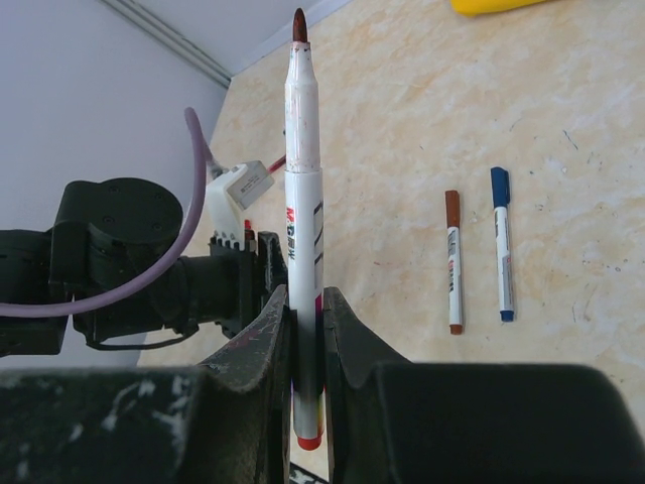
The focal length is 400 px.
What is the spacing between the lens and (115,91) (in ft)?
2.707

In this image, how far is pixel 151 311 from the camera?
0.287m

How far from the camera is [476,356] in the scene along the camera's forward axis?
0.324 metres

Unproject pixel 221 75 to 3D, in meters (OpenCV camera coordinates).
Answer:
(-0.253, -0.425, 0.982)

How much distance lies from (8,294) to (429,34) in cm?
51.9

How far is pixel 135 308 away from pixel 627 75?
1.390 feet

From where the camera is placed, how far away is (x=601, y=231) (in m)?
0.290

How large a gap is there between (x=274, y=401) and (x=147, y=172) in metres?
0.895

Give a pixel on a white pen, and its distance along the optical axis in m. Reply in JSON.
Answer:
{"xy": [302, 182], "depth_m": 0.100}

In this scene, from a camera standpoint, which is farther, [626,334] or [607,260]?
[607,260]

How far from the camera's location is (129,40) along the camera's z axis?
0.852 m

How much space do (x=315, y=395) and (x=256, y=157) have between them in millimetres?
640

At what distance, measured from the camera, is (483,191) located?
372 millimetres

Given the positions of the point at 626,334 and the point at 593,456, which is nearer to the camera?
the point at 593,456

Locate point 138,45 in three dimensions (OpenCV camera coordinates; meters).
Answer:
(-0.407, -0.441, 0.865)

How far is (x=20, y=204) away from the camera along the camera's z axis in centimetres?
70.3

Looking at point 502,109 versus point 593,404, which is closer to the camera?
point 593,404

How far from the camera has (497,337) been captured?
316 mm
